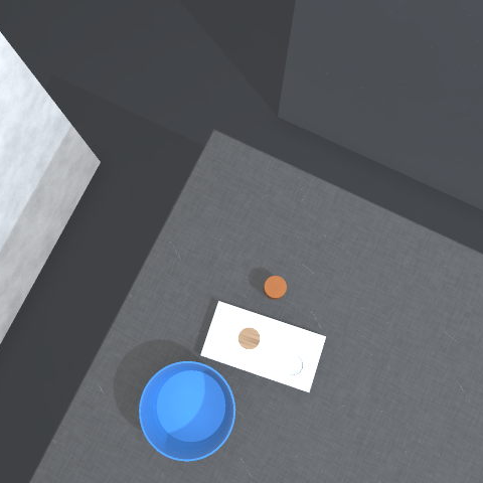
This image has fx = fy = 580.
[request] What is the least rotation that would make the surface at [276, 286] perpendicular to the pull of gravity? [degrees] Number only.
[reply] 0
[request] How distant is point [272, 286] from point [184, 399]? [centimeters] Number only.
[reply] 16.5
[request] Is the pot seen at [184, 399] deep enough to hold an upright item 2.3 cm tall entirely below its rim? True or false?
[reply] True
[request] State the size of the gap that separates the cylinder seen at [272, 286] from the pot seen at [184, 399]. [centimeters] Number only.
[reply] 10.3
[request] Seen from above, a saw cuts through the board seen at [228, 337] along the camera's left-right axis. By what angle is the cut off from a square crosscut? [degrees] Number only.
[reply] 72
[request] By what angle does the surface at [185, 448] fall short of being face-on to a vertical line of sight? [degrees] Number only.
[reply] 74
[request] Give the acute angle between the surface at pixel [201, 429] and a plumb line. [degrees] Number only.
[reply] 90
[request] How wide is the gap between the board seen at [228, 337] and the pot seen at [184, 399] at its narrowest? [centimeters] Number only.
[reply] 1.2
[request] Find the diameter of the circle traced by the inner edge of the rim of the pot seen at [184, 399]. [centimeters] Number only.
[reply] 9.9
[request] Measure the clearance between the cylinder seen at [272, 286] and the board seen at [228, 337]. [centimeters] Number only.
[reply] 2.2
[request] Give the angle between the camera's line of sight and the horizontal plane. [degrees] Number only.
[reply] 80
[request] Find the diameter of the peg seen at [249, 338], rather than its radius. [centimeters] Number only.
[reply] 2.5
